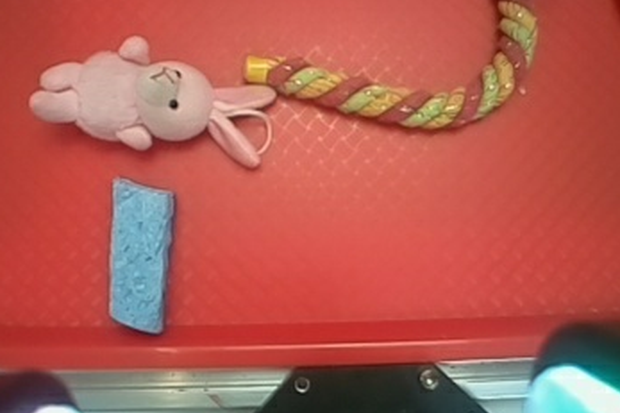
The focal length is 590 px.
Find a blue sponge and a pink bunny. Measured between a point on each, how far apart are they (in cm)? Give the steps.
Blue sponge: at (143, 252), depth ≈ 28.2 cm
Pink bunny: at (143, 97), depth ≈ 28.2 cm
Gap in the image plane ≈ 7.5 cm
Depth gap = 28.2 - 28.2 = 0.0 cm
Distance = sqrt(gap in the image plane^2 + depth gap^2) = sqrt(7.5^2 + 0.0^2) = 7.5 cm
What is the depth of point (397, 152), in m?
0.30
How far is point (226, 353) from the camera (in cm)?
28.0
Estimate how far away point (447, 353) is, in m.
0.28
